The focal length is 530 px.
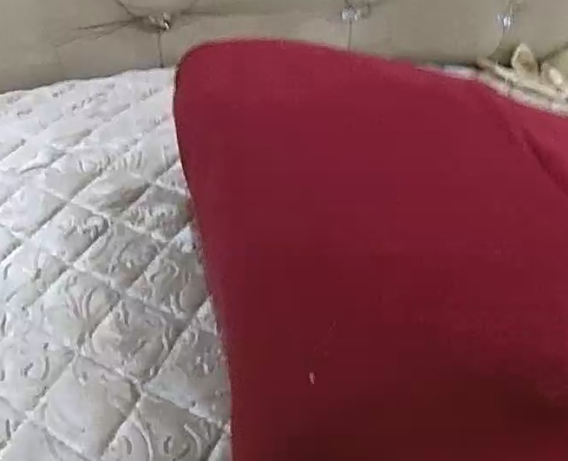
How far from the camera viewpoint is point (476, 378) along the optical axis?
0.130 m

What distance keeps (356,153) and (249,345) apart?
0.073m

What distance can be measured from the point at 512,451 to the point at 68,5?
0.408 m

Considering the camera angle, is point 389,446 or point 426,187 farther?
point 426,187

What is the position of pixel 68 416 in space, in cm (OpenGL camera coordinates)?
(-8.2, -6.3, -17.8)

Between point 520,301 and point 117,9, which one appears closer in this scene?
point 520,301

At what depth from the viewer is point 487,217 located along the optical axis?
0.163m

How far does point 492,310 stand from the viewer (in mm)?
141

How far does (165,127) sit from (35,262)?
12.8cm

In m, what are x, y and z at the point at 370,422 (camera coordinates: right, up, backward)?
(0.021, -0.047, -0.124)

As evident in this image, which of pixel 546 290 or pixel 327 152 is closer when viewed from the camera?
pixel 546 290

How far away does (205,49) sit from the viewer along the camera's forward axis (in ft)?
0.757

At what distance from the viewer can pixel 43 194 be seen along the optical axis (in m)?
0.273

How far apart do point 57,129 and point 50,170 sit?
50 millimetres

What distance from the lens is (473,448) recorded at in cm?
11.9

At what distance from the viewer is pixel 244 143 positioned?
186 millimetres

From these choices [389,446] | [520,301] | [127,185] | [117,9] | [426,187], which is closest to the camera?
[389,446]

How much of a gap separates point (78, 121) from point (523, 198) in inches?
11.03

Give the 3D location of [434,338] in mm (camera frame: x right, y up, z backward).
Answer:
(40, -28, -136)

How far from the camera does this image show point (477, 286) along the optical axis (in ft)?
0.478

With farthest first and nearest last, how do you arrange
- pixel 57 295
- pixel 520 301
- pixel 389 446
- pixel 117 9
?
pixel 117 9
pixel 57 295
pixel 520 301
pixel 389 446

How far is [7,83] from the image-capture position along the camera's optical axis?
0.383 meters

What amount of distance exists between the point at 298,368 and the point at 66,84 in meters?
0.342
